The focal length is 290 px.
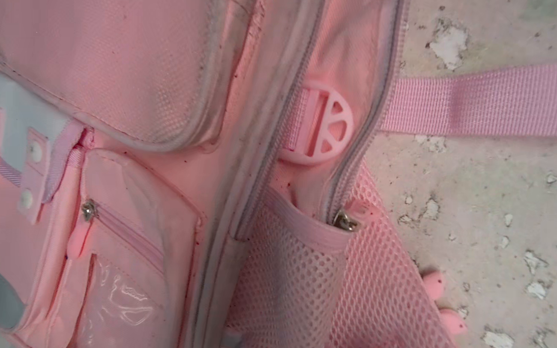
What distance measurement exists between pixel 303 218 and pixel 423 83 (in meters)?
0.09

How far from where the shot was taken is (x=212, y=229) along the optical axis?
138mm

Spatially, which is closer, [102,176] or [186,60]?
[186,60]

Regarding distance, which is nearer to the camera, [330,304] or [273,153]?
[330,304]

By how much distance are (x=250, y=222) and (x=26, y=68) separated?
17.8 cm

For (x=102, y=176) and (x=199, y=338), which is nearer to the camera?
(x=199, y=338)

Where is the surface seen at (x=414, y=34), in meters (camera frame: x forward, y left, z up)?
(0.148, -0.068, 0.063)

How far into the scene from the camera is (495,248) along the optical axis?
0.12 m

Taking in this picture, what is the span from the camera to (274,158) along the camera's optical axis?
12.6 centimetres

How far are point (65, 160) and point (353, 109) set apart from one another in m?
0.18

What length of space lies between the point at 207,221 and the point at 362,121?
8.2 centimetres

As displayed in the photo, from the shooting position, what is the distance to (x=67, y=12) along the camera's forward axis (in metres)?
0.18

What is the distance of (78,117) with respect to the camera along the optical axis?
18.3 centimetres

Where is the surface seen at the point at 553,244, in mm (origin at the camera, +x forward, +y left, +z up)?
(107, -118, -28)

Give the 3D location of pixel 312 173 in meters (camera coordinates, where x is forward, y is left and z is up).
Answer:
(0.121, -0.015, -0.001)

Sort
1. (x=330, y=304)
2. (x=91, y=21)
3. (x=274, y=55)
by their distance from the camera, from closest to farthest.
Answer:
1. (x=330, y=304)
2. (x=274, y=55)
3. (x=91, y=21)

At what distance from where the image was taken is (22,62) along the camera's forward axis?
0.21m

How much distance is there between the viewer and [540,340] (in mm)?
104

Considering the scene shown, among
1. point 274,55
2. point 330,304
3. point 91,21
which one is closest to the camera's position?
point 330,304

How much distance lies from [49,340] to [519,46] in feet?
1.10

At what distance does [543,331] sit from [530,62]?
10.9 cm

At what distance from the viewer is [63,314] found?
20.9cm

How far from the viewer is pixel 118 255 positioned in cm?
17.6
